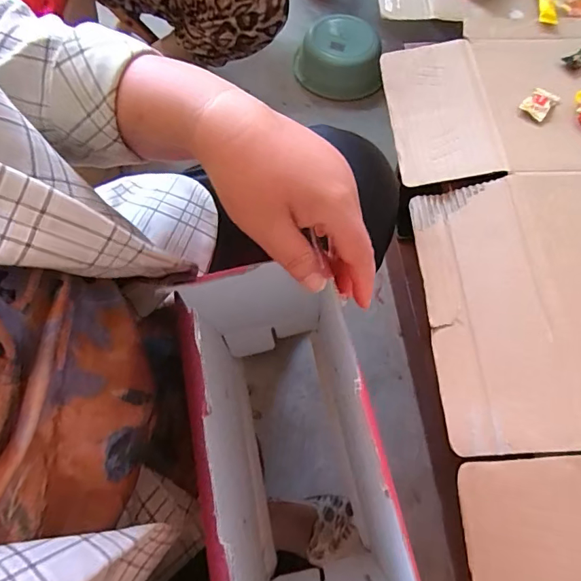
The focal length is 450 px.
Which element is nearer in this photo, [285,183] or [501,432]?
[285,183]

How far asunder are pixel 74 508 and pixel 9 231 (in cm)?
15.9

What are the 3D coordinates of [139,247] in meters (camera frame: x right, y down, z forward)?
(-0.083, -0.026, 0.264)

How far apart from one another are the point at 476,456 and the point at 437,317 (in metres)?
0.129

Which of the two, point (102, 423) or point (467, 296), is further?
point (467, 296)

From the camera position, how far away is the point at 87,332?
12.34 inches

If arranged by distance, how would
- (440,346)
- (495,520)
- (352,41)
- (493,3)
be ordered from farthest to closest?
(352,41) → (493,3) → (440,346) → (495,520)

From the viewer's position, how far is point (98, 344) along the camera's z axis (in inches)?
12.38

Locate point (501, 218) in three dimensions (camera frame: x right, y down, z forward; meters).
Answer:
(0.229, -0.079, 0.457)

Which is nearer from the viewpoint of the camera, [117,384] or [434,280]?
[117,384]

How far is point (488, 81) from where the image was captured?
521 millimetres

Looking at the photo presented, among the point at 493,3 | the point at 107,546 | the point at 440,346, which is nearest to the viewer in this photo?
the point at 107,546

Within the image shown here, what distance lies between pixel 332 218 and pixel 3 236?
16.5 cm

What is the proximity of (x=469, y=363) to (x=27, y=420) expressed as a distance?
0.353 m

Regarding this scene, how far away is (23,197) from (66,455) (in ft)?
0.493

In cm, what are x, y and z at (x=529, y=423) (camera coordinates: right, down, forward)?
(21.3, 11.5, 39.1)

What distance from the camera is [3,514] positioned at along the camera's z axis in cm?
23.7

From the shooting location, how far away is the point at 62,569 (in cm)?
22.6

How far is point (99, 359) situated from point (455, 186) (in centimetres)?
39.2

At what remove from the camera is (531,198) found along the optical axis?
0.455 m

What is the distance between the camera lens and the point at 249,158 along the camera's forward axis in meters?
0.259

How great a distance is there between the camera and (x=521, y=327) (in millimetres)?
417

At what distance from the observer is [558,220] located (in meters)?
0.440
